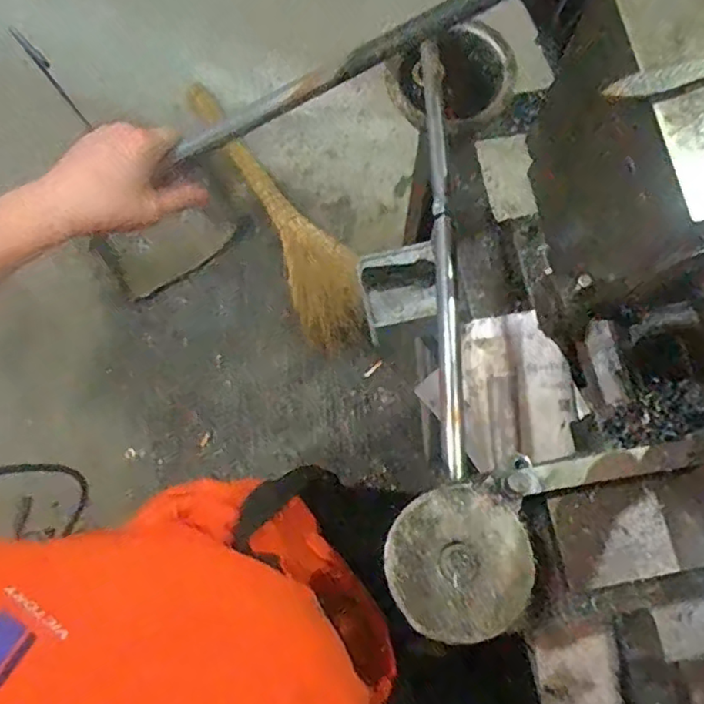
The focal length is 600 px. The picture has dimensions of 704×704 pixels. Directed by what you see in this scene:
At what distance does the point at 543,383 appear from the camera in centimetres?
59.4

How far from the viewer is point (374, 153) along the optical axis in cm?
146.2

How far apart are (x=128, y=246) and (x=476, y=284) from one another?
1.021 metres

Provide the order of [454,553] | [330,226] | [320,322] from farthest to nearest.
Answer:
[330,226], [320,322], [454,553]

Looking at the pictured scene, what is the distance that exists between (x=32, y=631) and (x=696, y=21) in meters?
0.467

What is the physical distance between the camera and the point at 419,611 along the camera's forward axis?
0.407 m

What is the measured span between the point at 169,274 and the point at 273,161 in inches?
15.68

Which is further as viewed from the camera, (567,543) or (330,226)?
(330,226)

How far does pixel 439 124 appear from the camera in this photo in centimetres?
53.1

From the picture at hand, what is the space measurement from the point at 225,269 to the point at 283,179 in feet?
0.961

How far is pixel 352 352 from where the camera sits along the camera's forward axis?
1.374 metres

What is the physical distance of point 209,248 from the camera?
142.1 centimetres

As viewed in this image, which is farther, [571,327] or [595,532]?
[571,327]

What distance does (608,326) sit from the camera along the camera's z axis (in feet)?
1.626

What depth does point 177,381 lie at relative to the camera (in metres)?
1.374

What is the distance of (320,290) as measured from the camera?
1364 millimetres

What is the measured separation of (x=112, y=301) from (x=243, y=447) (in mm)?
454

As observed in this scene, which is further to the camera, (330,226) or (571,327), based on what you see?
(330,226)

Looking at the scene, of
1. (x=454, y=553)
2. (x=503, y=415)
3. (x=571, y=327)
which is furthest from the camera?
(x=503, y=415)

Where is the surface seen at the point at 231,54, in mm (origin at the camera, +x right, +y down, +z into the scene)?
(-142, -350, 706)

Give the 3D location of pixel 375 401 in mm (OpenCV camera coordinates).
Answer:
(54, 114, 1373)

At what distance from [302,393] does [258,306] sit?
0.245 metres

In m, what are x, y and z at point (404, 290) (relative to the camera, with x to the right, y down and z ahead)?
(0.061, -0.070, 0.690)
